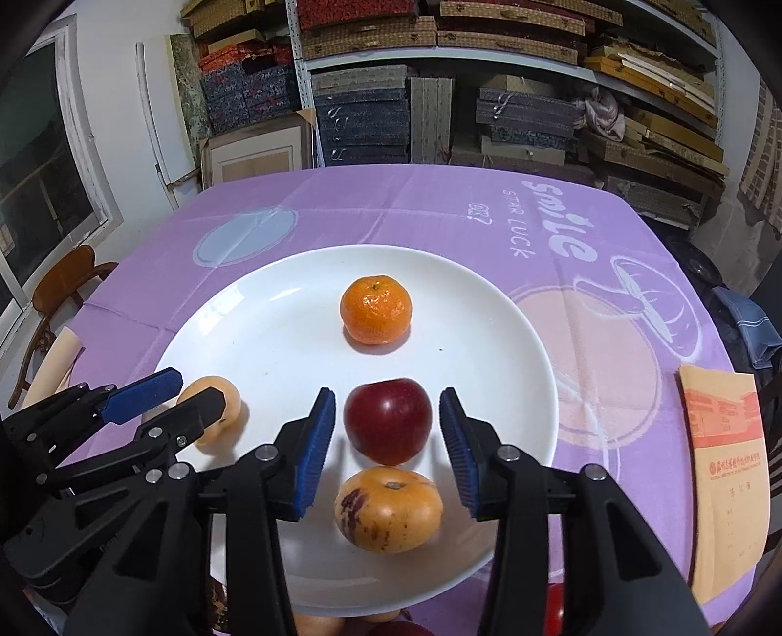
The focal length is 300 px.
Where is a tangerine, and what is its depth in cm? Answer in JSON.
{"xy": [376, 307], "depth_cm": 18.7}
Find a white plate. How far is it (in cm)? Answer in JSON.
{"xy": [270, 332], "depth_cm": 22.8}
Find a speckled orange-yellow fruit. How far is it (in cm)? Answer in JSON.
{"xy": [386, 509], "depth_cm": 9.6}
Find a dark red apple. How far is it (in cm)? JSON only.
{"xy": [386, 416], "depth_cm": 12.2}
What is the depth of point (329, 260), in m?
0.251
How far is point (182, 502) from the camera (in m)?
0.051
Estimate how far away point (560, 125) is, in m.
0.849
